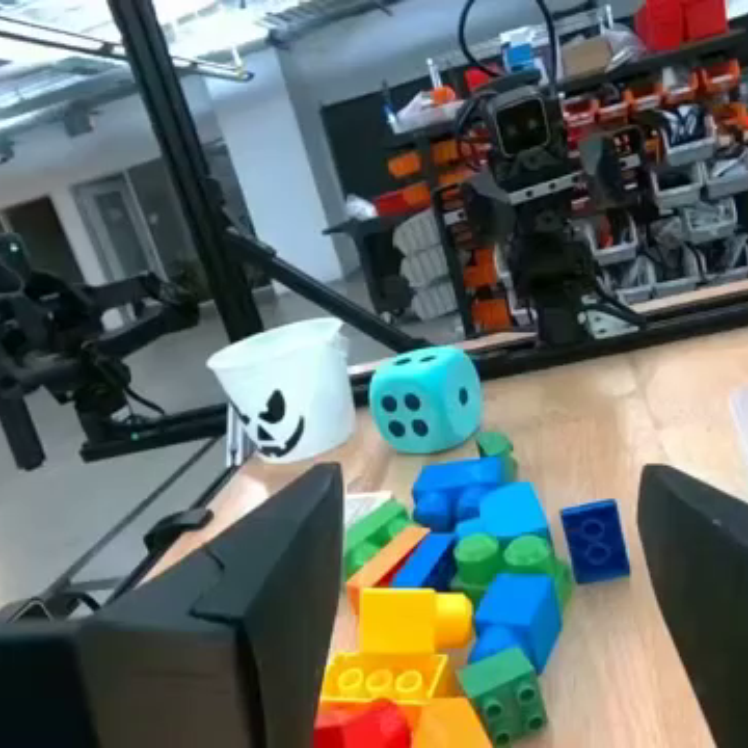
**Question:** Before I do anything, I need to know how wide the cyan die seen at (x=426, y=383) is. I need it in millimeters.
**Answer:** approximately 107mm

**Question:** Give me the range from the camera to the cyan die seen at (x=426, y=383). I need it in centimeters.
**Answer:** approximately 59.5cm

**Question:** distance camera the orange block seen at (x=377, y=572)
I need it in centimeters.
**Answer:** approximately 39.5cm

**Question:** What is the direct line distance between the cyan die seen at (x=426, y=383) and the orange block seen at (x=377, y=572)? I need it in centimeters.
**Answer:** approximately 22.9cm

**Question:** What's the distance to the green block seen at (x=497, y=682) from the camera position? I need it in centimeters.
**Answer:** approximately 29.8cm

